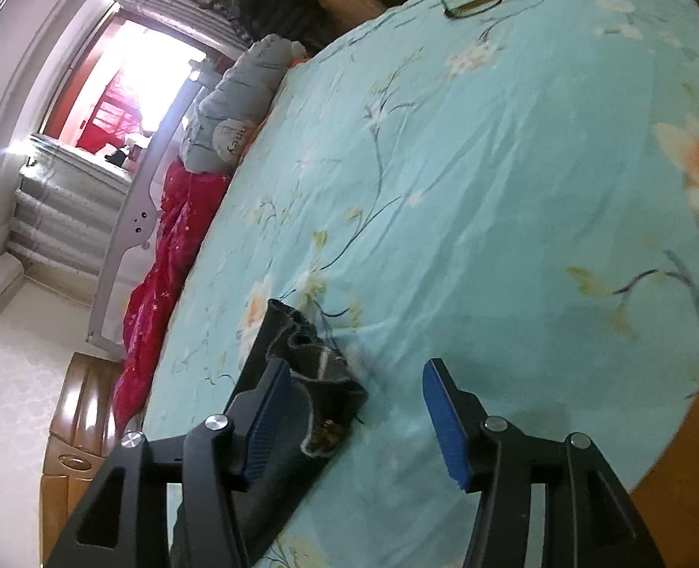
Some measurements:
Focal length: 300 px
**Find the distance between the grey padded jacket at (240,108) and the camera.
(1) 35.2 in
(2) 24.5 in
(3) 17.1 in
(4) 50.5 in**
1

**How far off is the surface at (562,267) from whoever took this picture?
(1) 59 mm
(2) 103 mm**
2

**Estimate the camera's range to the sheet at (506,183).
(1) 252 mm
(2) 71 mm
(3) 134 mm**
3

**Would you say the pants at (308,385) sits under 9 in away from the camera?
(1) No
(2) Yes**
2

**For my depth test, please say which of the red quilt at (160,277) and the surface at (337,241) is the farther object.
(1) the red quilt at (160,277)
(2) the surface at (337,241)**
1

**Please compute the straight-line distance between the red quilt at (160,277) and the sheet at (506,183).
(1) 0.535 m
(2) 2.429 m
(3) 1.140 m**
3

